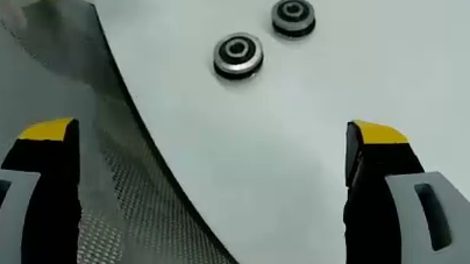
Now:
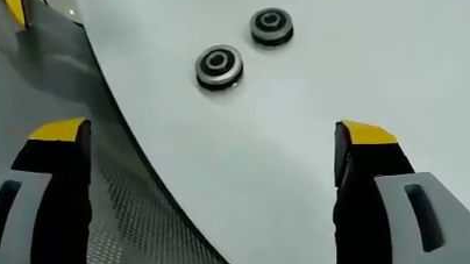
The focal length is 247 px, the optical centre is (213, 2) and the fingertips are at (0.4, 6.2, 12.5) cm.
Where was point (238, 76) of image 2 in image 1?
[258, 66]
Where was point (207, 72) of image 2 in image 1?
[226, 60]
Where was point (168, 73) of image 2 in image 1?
[183, 58]
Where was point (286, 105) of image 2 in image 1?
[305, 98]
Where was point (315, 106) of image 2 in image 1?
[333, 101]
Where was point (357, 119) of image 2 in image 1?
[369, 119]
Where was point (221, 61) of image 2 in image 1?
[241, 49]
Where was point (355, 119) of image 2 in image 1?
[367, 119]
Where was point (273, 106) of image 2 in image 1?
[292, 99]
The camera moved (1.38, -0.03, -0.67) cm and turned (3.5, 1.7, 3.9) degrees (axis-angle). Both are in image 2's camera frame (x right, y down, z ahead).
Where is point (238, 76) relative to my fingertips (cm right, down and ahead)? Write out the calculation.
Match in image 1: (258, 66)
Lens distortion: small
Corrected for the turn = (258, 66) rotated by (-3.5, -1.7, -3.9) degrees = (256, 79)
Shift in x = 256 - 238 = 18 px
Pixels from centre = 256 - 213 = 43 px
Depth = (focal length * move right - pixels from centre * move ahead) / shift = (247 * 1.38 - 43 * (-0.67)) / 18 = (340.86 - (-28.81)) / 18 = 369.67 / 18 = 20.5 cm
Right of the camera ≈ 2.2 cm
Down from the camera ≈ 6.4 cm
Offset = (right, down, depth) - fingertips = (2.2, 6.4, 20.5) - (0.4, 6.2, 12.5) = (1.8, 0.2, 8.0) cm
Would closing now pinch that exact spot? no
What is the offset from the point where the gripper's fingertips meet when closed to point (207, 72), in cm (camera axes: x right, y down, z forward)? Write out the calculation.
Match in image 1: (226, 60)
Lens distortion: small
Corrected for the turn = (226, 60) rotated by (-3.5, -1.7, -3.9) degrees = (223, 75)
Shift in x = 223 - 207 = 16 px
Pixels from centre = 223 - 213 = 10 px
Depth = (focal length * move right - pixels from centre * move ahead) / shift = (247 * 1.38 - 10 * (-0.67)) / 16 = (340.86 - (-6.7)) / 16 = 347.56 / 16 = 21.7 cm
Right of the camera = (x - centre x) * depth / focal length = (207 - 213) * 21.7 / 247 = -0.5 cm
Down from the camera = (y - centre y) * depth / focal length = (72 - 2) * 21.7 / 247 = 6.1 cm
Offset = (right, down, depth) - fingertips = (-0.5, 6.1, 21.7) - (0.4, 6.2, 12.5) = (-0.9, -0.1, 9.2) cm
Would closing now pinch that exact spot? no
